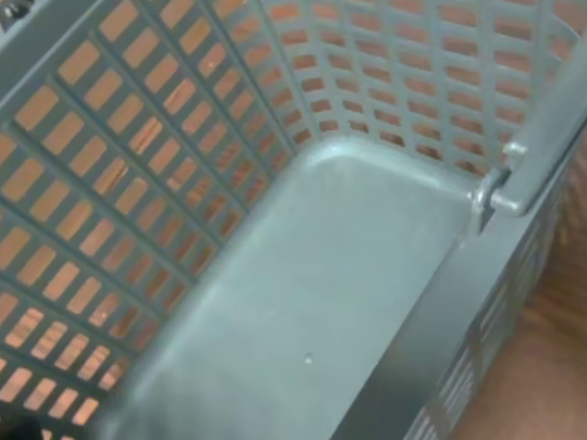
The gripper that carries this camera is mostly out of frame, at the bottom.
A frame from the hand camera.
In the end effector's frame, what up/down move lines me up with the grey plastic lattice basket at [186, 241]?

down by 5.4 inches

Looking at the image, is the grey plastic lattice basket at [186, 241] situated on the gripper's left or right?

left

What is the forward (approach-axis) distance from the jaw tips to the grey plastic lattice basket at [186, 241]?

13.1 inches

